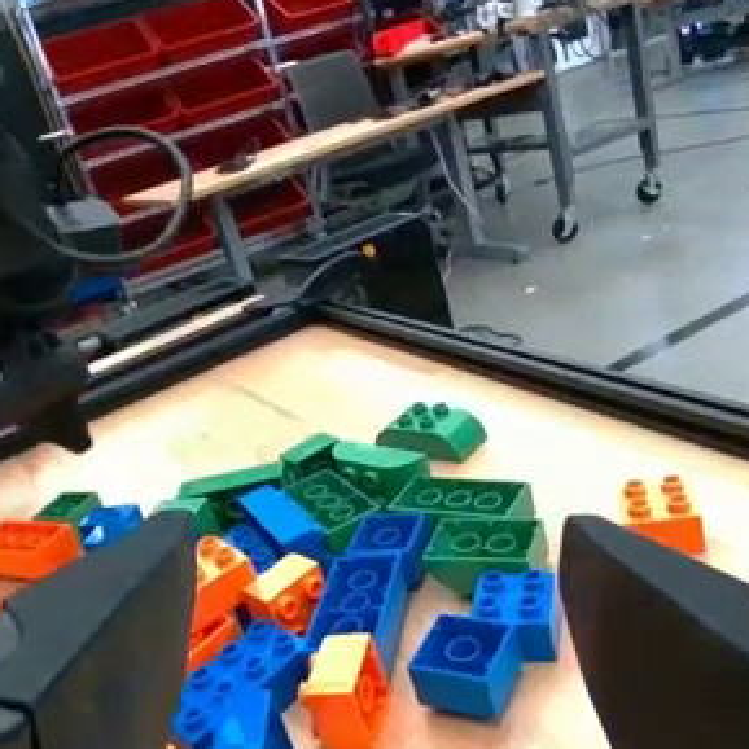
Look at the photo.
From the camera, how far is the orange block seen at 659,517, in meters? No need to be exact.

0.36 m.

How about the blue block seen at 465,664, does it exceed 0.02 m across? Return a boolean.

True

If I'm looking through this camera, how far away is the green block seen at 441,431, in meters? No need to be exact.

0.50 m.

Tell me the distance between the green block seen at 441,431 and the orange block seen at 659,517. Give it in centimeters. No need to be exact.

16 cm.

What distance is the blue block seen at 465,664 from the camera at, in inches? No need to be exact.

12 in.

